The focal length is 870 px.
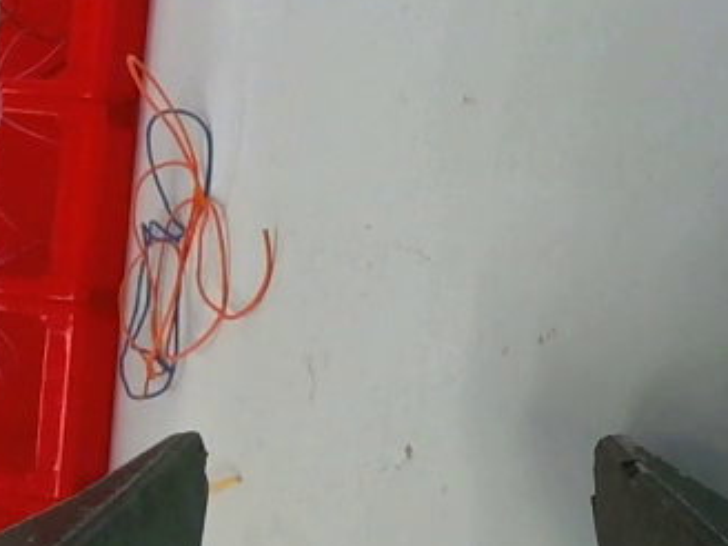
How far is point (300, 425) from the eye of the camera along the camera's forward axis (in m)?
0.277

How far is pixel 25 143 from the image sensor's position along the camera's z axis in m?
0.642

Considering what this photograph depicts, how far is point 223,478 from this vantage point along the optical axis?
0.343 m

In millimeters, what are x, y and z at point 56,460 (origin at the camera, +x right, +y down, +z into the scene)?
(-186, 114, 525)

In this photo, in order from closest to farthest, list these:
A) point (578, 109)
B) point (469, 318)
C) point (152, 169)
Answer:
1. point (578, 109)
2. point (469, 318)
3. point (152, 169)

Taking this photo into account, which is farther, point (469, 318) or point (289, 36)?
point (289, 36)

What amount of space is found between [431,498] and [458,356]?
0.034 m

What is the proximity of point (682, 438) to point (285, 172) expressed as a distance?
20.5cm

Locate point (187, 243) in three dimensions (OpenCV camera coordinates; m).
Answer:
(-0.079, -0.013, 0.399)

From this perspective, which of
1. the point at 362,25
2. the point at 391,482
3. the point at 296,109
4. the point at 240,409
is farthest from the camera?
the point at 240,409

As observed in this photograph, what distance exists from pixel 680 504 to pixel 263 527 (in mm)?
216

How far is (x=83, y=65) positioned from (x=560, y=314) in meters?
0.440

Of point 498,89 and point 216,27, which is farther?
point 216,27

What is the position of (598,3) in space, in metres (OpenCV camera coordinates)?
(0.045, -0.051, 0.168)

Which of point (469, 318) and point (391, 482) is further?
point (391, 482)

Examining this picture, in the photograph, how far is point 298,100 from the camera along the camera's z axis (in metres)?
0.309

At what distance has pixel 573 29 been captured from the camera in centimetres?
17.4

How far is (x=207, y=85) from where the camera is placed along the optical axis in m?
0.421

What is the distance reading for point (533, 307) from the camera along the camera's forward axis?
17.4 centimetres

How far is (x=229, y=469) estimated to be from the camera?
1.102 feet

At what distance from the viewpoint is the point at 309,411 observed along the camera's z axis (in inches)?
10.66

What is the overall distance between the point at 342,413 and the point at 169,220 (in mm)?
235

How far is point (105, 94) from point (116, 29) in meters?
0.041
